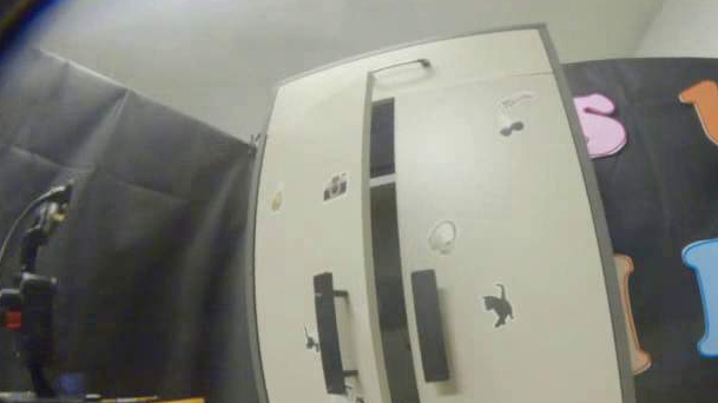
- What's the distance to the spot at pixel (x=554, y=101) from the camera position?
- 49.9 centimetres
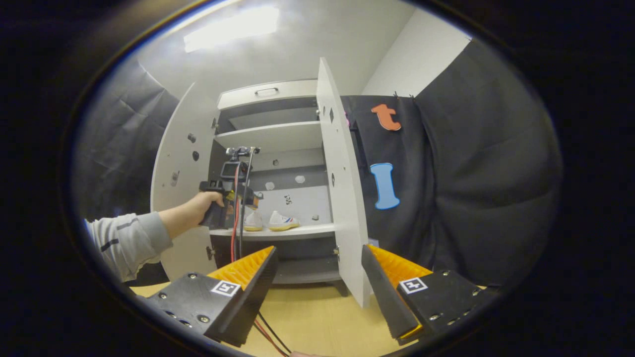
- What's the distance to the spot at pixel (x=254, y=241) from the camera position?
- 69.6 centimetres
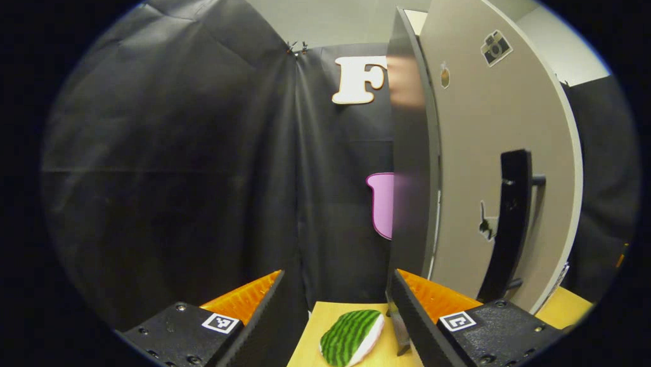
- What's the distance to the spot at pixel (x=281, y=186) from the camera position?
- 72.4 centimetres
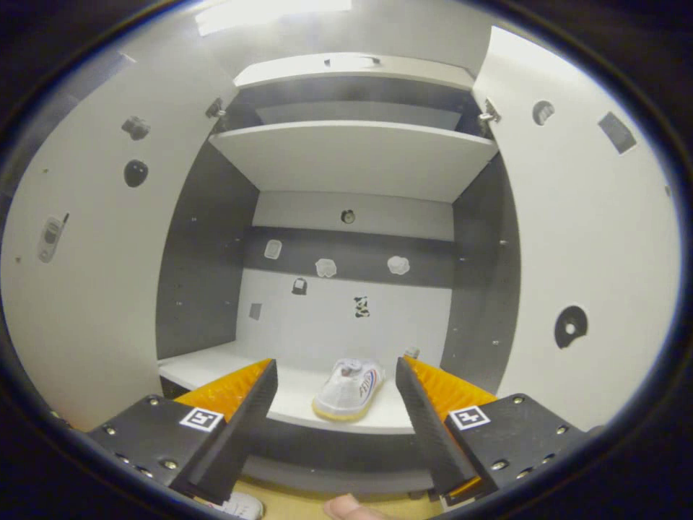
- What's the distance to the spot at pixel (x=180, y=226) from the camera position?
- 29.8 centimetres
